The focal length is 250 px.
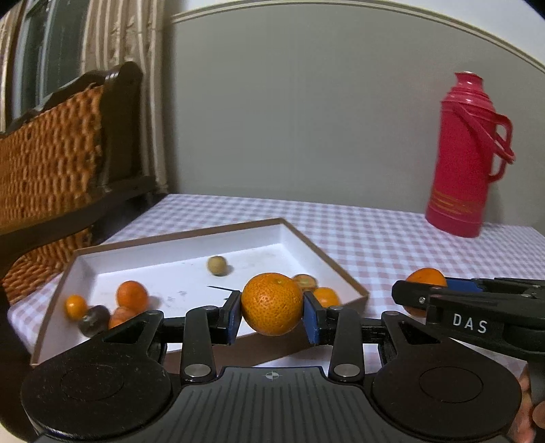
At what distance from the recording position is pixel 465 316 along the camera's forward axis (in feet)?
0.307

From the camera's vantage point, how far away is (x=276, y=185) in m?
0.660

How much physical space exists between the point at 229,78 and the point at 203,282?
1.739 feet

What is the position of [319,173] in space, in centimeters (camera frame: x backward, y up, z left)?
(-62.2, 15.6, -11.8)

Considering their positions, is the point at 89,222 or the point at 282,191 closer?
the point at 89,222

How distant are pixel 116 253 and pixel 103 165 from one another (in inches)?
13.67

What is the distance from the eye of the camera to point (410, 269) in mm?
351

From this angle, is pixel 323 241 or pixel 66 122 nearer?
pixel 323 241

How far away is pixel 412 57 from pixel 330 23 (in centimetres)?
22.0

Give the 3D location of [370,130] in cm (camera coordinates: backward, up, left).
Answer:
(-55.0, 25.4, -23.9)

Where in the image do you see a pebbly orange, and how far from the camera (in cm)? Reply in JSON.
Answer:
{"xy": [272, 303], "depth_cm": 12.9}

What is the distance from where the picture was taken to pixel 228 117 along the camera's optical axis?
0.612 metres

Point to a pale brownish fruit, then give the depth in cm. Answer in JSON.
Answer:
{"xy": [217, 265], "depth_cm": 32.4}

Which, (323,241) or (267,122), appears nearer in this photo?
(323,241)

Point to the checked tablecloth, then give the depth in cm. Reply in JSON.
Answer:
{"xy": [391, 245], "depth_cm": 42.1}

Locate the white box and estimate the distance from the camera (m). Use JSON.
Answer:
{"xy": [296, 239], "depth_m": 0.367}

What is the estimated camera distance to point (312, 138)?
1.938 feet

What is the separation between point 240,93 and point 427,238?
55.5 cm

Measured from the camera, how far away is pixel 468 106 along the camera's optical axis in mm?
349

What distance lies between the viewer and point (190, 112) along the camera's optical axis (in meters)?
0.625

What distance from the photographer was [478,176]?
1.294ft
